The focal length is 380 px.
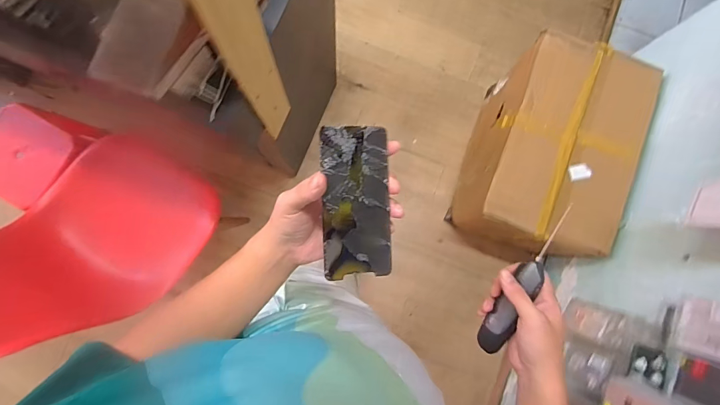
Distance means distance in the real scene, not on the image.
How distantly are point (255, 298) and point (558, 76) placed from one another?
1.157 metres

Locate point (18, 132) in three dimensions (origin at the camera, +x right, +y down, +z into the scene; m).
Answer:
(-0.985, -0.201, 1.087)

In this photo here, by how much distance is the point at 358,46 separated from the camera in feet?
5.366

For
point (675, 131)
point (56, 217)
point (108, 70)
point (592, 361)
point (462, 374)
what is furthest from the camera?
point (462, 374)

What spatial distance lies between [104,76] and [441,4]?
4.638ft

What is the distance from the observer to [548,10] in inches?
66.76

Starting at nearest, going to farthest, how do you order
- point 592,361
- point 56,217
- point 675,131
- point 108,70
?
point 108,70 < point 592,361 < point 56,217 < point 675,131

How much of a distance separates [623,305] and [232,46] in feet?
3.864

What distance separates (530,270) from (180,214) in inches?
42.51

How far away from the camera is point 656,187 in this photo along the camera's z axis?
1.093 meters

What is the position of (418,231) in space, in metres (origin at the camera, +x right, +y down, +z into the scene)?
(0.241, 0.118, 1.572)

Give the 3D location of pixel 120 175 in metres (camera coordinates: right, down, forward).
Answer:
(-0.719, -0.080, 1.135)

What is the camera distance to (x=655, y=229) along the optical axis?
100.7cm

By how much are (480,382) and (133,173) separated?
4.726 feet

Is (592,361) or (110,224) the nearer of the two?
(592,361)

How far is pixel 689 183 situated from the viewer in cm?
98.2

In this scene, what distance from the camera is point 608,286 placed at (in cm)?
113.9

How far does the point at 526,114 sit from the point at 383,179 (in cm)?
95.3

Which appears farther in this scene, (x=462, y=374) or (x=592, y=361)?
(x=462, y=374)

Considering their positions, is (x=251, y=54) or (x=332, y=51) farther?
(x=332, y=51)

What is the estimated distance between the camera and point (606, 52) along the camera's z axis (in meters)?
1.179

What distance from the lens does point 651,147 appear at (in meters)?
1.232

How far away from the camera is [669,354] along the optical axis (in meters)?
0.839
